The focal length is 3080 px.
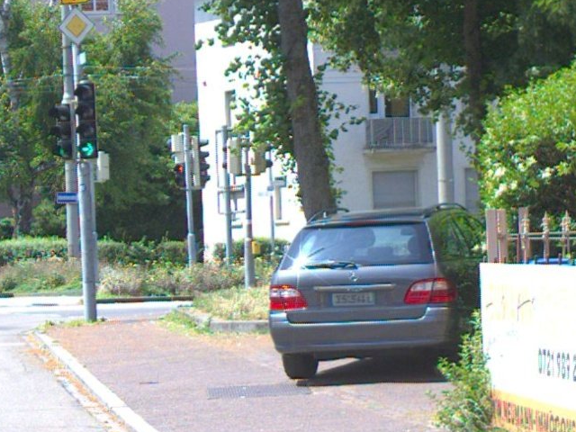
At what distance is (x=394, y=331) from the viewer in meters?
26.7

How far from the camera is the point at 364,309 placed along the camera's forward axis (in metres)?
26.7

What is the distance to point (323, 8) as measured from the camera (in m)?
38.8

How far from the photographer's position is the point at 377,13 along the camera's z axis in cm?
4492
